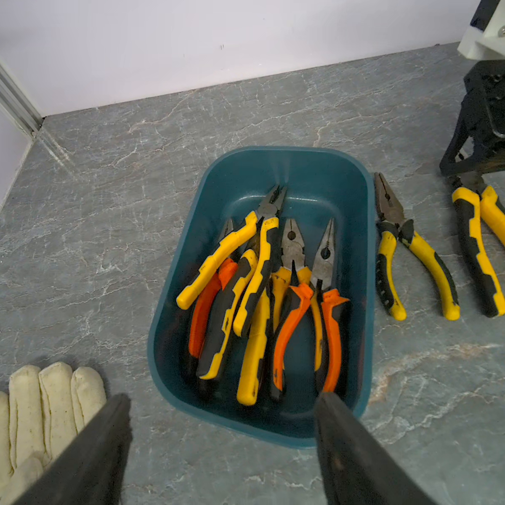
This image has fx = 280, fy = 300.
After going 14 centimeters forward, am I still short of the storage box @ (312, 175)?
Yes.
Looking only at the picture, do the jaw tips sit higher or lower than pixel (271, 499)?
Higher.
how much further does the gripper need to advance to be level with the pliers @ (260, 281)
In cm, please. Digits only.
15
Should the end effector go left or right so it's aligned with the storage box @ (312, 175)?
right
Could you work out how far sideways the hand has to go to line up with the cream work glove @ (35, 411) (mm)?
left 174
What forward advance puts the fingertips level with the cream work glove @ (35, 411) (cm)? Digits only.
12
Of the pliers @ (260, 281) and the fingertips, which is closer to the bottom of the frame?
The fingertips.
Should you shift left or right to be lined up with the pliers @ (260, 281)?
right
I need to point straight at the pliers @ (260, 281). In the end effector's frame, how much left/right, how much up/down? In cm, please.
right 4, down 5
